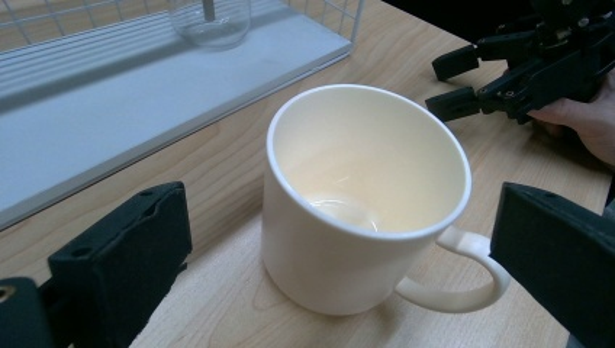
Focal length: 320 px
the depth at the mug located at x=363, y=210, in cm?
~20.5 cm

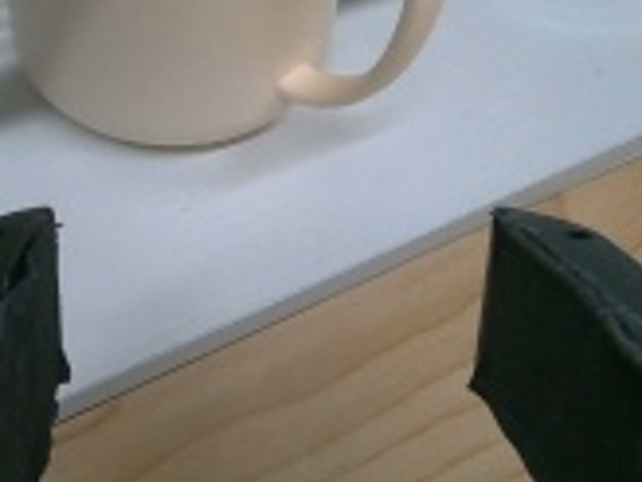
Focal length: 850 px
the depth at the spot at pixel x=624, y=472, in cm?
~7.9 cm

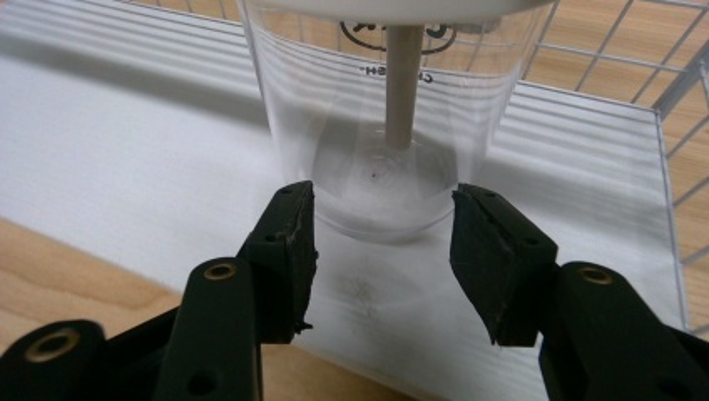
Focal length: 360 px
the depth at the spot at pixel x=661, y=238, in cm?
~12.9 cm

